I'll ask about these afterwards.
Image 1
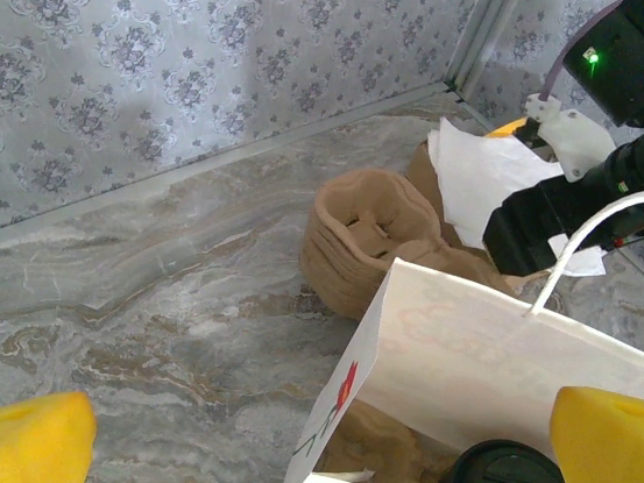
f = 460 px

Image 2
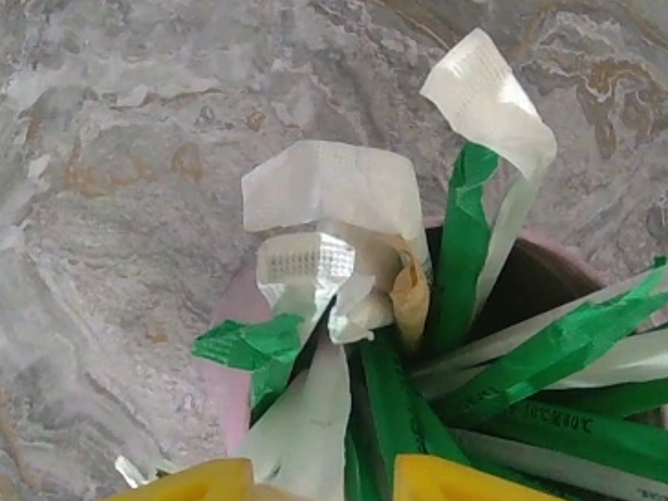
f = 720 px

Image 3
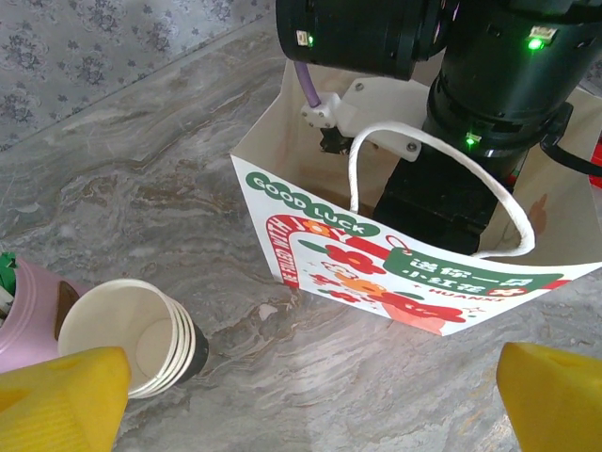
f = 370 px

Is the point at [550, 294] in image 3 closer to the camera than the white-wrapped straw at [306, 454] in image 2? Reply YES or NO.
NO

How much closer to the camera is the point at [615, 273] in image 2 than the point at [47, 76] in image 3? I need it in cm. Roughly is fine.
17 centimetres

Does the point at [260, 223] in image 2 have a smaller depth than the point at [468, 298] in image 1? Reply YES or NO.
YES

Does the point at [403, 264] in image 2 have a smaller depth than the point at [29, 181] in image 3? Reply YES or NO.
YES

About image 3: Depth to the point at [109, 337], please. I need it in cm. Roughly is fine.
33 centimetres

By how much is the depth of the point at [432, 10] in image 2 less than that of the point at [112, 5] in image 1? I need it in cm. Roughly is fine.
8 centimetres

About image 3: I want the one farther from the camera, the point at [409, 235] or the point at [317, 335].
the point at [317, 335]

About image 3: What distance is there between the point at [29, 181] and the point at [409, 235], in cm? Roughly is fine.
54 centimetres

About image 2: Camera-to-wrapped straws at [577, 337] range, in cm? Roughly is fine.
13 centimetres

